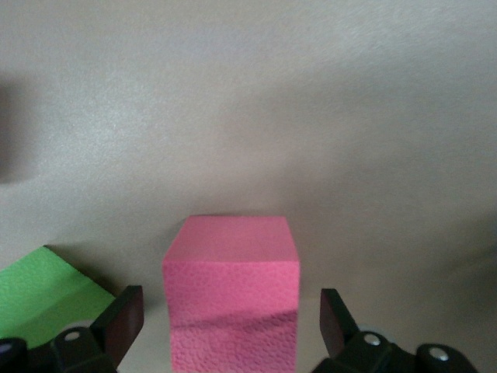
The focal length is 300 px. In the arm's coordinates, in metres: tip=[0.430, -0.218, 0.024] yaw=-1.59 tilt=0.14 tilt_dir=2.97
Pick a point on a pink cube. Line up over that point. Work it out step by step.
Pink cube: at (232, 299)
Going straight down, the gripper lands at: (232, 303)
Offset right in the picture ≈ 0.003 m
Offset up in the picture ≈ 0.021 m
Picture right, in the arm's axes = (cos(yaw), sin(yaw)) = (cos(-1.59), sin(-1.59)) = (-0.019, -1.000)
Picture up, in the arm's axes = (-sin(yaw), cos(yaw)) = (1.000, -0.019)
Move = offset right × picture right + offset up × picture up = 0.003 × (-0.019, -1.000) + 0.021 × (1.000, -0.019) = (0.021, -0.003) m
New position = tip + move = (0.430, -0.218) + (0.021, -0.003) = (0.451, -0.221) m
Distance to move = √(0.021² + (-0.003)²) = 0.021 m
Lined up before the move (within 0.02 m)? 0.021 ≥ 0.02, so no
